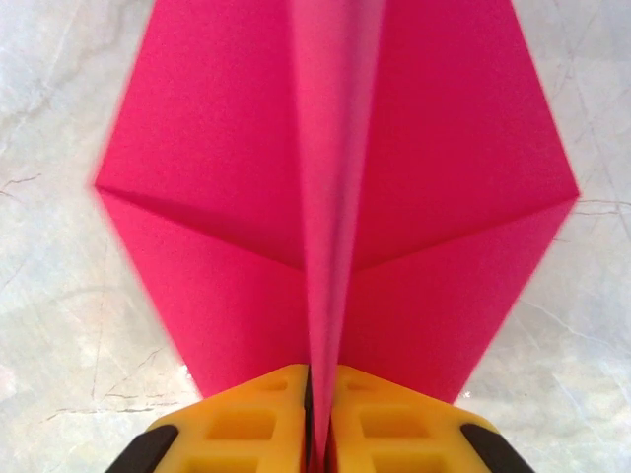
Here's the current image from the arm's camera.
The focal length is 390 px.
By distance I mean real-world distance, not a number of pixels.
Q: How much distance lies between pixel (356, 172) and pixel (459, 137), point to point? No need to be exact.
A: about 2 centimetres
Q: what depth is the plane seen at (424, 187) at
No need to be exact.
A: about 8 centimetres
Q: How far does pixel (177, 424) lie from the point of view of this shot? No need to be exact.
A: about 6 centimetres
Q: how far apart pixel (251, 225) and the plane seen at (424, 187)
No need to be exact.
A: about 4 centimetres
